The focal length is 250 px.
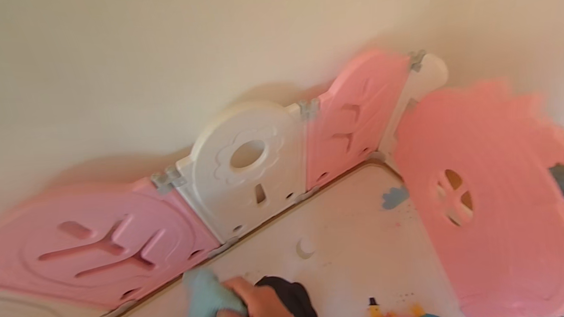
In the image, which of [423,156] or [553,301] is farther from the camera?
[423,156]

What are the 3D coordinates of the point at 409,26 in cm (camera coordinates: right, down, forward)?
(40.8, -42.3, 78.9)

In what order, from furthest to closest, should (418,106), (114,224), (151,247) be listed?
(418,106)
(151,247)
(114,224)

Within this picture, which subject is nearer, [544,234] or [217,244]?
[544,234]

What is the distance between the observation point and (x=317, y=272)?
0.88 meters

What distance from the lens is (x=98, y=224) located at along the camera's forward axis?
546mm

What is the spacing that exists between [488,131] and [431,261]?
0.51 metres

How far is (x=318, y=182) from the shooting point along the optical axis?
1.02m

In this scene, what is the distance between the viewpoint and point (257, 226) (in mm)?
990

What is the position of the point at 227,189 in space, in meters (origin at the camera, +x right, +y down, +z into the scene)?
(-0.159, 0.089, 0.713)

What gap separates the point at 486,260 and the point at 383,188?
44.7cm

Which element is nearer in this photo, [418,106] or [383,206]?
[418,106]

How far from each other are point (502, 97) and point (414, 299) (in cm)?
66.4

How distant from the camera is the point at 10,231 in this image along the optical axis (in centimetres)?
43.0

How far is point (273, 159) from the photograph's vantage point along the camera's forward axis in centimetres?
74.6

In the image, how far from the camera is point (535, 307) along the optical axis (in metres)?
0.52

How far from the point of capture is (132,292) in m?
0.81

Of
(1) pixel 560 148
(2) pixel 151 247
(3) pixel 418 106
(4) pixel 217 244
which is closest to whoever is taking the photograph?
(1) pixel 560 148

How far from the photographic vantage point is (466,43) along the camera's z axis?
732mm

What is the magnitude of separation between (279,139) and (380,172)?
23.90 inches

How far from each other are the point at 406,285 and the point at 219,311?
0.74 m

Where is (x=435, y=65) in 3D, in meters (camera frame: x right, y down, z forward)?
(0.457, -0.276, 0.734)

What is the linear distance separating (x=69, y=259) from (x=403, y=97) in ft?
3.52
